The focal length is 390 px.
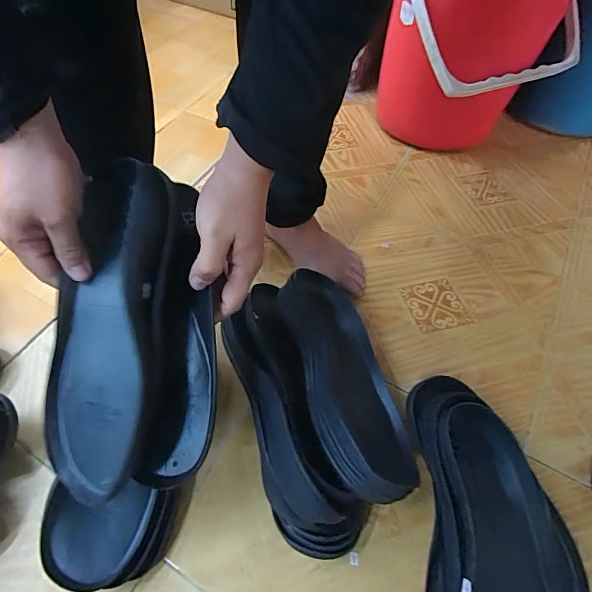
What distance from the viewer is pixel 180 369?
327 millimetres

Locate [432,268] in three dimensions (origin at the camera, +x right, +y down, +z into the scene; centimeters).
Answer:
(20.6, -4.1, 64.6)

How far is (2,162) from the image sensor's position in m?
0.27

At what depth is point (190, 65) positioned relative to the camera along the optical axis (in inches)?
36.91

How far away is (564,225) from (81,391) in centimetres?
78.3

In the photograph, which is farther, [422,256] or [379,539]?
[422,256]

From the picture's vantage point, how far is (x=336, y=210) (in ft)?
2.28

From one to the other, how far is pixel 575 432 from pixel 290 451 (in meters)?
0.37

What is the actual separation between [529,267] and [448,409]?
14.44 inches

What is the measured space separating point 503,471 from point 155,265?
37.6 centimetres

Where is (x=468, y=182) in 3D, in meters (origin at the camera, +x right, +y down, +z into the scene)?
(0.308, -0.208, 0.772)

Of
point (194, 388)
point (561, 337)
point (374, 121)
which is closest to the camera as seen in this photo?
point (194, 388)

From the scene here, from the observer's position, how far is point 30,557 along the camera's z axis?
36.0 cm

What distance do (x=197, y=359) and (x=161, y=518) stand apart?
182mm

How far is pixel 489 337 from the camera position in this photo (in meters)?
0.57

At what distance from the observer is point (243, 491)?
42.8 centimetres

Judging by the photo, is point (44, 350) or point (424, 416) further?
point (44, 350)

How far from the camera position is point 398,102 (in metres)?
0.82

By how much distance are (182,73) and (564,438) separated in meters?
1.02

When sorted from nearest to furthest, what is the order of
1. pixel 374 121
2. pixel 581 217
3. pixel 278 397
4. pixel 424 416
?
1. pixel 278 397
2. pixel 424 416
3. pixel 581 217
4. pixel 374 121

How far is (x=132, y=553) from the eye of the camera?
35.4cm

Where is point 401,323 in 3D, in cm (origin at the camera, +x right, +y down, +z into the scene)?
(14.5, 4.1, 58.5)

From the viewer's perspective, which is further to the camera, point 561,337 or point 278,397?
point 561,337
